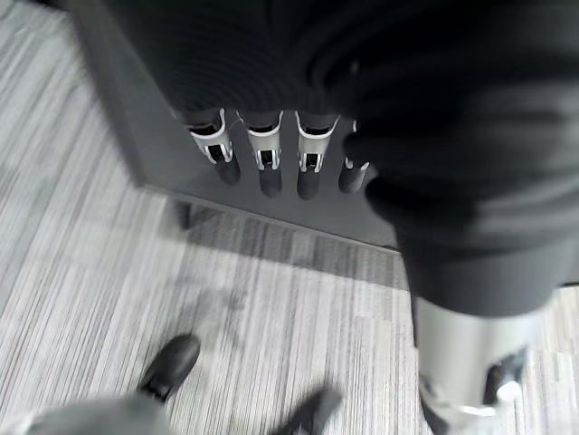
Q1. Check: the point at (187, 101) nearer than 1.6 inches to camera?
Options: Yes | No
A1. No

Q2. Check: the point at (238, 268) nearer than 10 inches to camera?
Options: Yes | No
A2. No

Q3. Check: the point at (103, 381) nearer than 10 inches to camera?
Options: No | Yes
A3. No

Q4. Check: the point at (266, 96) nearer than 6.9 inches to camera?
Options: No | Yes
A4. Yes

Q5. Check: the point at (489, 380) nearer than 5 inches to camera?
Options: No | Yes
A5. Yes

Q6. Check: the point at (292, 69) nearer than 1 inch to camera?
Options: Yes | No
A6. No

